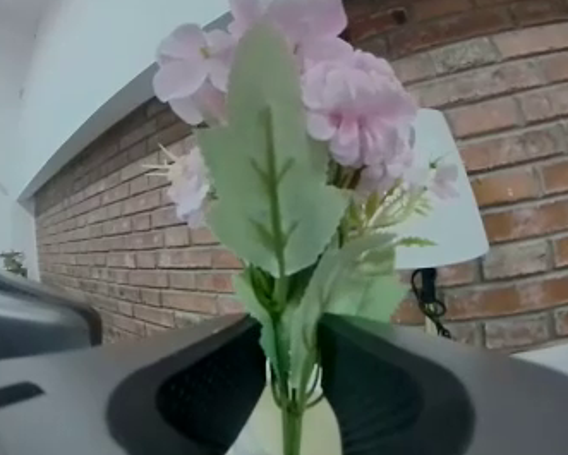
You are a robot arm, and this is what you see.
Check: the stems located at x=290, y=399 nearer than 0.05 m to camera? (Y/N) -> N.
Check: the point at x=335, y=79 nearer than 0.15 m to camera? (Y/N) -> Y.
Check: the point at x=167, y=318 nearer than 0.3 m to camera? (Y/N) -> N.
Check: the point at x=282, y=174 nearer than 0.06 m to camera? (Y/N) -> N.
